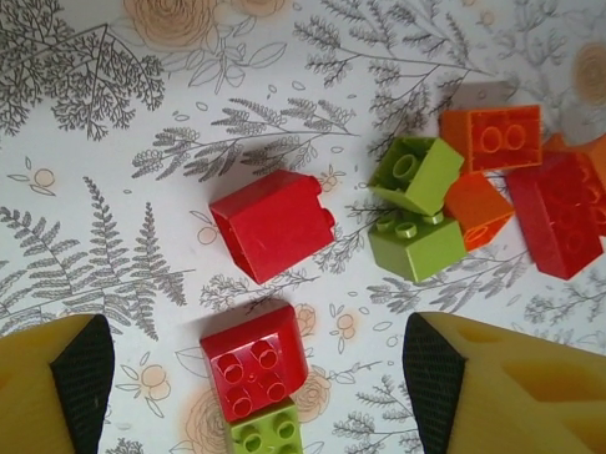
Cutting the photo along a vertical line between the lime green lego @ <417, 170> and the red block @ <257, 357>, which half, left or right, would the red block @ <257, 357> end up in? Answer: left
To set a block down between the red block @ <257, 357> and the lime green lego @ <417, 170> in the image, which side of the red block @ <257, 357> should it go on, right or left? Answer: right
